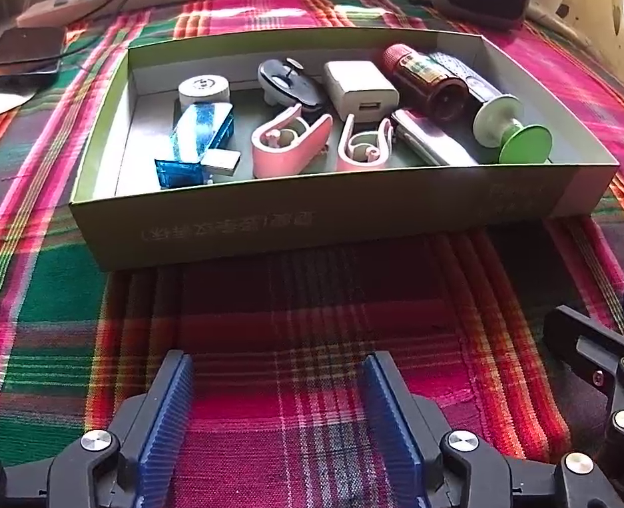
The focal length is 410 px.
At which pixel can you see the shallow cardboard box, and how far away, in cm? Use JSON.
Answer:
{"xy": [331, 217], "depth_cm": 14.3}

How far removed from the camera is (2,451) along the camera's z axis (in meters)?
0.09

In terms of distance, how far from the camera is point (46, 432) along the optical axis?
0.10 m

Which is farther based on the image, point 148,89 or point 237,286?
point 148,89

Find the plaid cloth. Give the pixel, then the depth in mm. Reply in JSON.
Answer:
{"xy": [24, 310], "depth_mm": 130}

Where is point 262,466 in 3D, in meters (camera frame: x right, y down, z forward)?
(-0.013, 0.060, 0.105)

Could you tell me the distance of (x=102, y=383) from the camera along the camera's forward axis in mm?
116

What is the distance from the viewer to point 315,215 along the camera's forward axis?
0.463 feet

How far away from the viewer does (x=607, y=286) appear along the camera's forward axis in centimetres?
15.4

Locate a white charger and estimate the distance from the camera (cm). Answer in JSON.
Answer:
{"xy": [361, 90], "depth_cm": 19.8}

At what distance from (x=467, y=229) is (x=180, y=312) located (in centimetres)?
12.0

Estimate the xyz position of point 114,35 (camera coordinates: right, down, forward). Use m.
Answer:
(-0.180, -0.206, 0.312)

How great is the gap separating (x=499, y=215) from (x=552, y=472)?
0.12m

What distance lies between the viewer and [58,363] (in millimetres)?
118

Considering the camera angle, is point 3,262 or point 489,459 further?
point 3,262

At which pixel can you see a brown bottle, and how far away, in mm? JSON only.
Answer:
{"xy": [424, 80], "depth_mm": 200}

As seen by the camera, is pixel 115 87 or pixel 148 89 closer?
pixel 115 87

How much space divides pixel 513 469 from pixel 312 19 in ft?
1.22

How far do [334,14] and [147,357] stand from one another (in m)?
0.35

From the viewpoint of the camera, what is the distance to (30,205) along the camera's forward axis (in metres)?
0.17

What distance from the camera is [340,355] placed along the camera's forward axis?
130 millimetres
